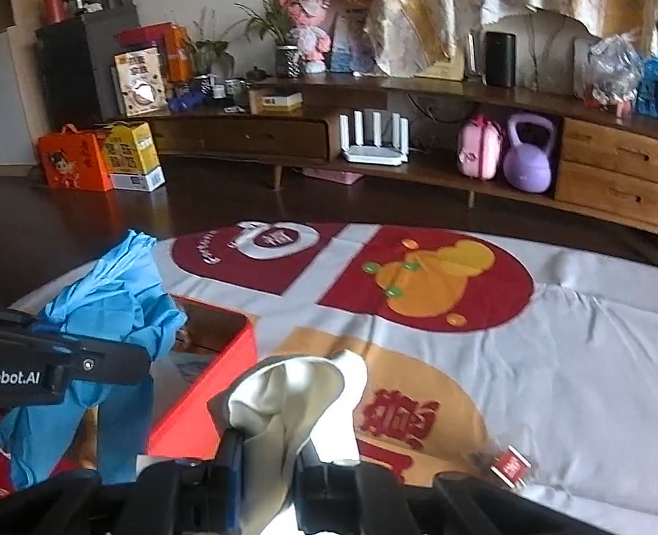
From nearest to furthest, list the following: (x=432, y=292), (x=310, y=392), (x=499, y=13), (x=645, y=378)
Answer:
(x=310, y=392), (x=645, y=378), (x=432, y=292), (x=499, y=13)

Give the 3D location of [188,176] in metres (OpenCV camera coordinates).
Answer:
(-0.670, -0.452, 2.293)

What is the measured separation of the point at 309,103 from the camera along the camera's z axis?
1.913 m

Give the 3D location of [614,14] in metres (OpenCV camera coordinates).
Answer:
(1.032, -0.918, 1.351)

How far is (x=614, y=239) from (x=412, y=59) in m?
1.002

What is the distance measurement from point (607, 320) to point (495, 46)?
150.0 cm

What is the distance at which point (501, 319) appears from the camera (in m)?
0.482

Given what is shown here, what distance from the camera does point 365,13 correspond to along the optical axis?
179.5 centimetres

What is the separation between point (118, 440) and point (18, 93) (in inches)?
117.66

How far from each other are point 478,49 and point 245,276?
156.8cm

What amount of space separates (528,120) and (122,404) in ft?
5.445

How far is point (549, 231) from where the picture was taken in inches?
63.81

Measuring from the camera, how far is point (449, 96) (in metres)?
1.605

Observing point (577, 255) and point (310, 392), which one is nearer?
point (310, 392)

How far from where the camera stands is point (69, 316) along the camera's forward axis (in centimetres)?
19.3

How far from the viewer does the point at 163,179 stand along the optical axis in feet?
7.344

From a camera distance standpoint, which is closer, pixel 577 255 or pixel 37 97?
pixel 577 255

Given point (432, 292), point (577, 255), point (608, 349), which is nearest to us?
point (608, 349)

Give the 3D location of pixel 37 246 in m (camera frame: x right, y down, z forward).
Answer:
(-1.218, -0.118, 1.809)

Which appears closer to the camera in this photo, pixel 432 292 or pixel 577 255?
pixel 432 292

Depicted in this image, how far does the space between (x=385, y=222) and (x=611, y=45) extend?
3.533 feet

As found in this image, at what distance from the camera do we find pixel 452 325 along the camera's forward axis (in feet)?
1.563

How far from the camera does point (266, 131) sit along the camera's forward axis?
1.925 meters
